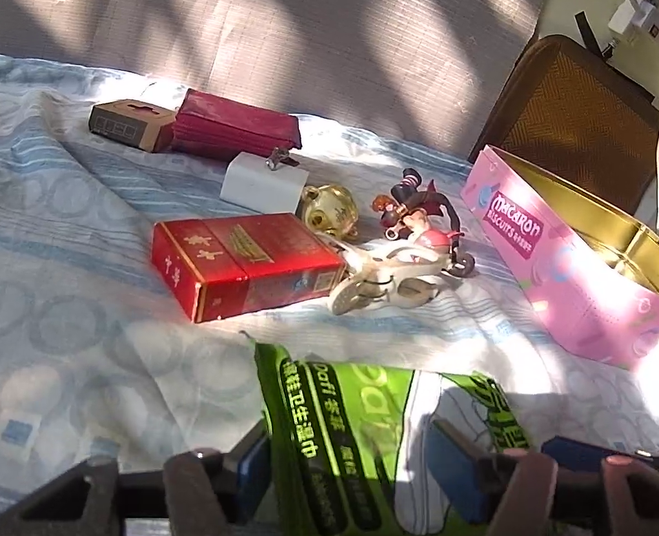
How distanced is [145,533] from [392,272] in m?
0.197

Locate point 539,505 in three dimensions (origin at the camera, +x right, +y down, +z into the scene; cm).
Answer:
(3.6, 4.0, 7.0)

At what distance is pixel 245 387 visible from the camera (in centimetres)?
18.9

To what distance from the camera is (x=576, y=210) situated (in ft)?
1.968

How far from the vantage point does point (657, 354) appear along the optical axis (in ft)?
1.082

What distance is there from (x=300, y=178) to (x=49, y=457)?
0.812 ft

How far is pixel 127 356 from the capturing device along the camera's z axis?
17.7 cm

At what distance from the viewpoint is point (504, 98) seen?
1.873 ft

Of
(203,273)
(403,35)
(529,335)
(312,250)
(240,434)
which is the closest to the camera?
(240,434)

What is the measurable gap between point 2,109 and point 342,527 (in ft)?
1.413

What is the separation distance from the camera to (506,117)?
0.582 m

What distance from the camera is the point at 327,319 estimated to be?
248 mm

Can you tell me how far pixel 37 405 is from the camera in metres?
0.142

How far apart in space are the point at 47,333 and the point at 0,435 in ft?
0.169

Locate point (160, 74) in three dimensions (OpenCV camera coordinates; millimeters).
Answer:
(-190, -219, 486)

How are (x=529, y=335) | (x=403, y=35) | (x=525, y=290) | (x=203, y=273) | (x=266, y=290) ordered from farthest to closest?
(x=403, y=35) → (x=525, y=290) → (x=529, y=335) → (x=266, y=290) → (x=203, y=273)

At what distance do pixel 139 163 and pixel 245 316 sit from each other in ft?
0.557

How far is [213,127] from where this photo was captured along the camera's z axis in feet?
1.081

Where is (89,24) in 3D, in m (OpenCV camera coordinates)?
(-0.262, -0.270, 0.430)

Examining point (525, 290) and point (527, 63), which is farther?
point (527, 63)

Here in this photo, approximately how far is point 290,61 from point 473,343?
0.388 m

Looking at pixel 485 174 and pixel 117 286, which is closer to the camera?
pixel 117 286

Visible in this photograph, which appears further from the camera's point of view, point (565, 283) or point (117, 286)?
point (565, 283)
